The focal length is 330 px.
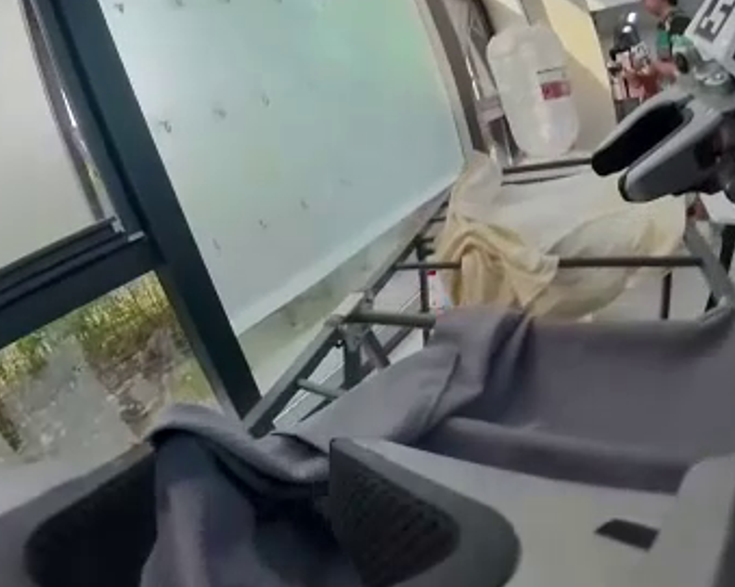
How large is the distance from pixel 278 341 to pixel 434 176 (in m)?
1.049

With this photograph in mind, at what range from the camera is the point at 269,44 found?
75.8 centimetres

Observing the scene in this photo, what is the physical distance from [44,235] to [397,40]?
58.87 inches

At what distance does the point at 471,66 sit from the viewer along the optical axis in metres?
1.610

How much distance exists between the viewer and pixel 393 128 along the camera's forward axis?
4.014ft

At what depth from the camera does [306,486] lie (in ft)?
0.499

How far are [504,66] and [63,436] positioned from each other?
1719 millimetres

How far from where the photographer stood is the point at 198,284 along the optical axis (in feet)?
1.875

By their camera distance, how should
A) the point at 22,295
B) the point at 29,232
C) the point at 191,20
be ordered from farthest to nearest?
the point at 191,20 → the point at 29,232 → the point at 22,295

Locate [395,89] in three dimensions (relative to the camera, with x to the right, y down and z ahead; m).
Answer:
(0.155, -0.798, 1.229)

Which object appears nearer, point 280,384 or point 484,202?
point 280,384

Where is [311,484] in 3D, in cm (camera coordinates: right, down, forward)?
(-2.3, 9.7, 15.3)

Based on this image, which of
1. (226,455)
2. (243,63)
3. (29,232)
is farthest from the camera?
(243,63)

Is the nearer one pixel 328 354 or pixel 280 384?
pixel 280 384

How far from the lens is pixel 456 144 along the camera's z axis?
167.3cm

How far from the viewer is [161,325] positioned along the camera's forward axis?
60.5 cm

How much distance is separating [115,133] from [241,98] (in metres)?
0.384

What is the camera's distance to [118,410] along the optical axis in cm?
56.4

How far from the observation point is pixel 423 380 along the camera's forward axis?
0.231 metres

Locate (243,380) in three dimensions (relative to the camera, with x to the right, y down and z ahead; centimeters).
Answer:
(-26.3, 19.6, 67.5)

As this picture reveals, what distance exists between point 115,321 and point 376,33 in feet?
4.484

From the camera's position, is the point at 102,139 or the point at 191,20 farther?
the point at 191,20

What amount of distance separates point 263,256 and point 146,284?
315 mm
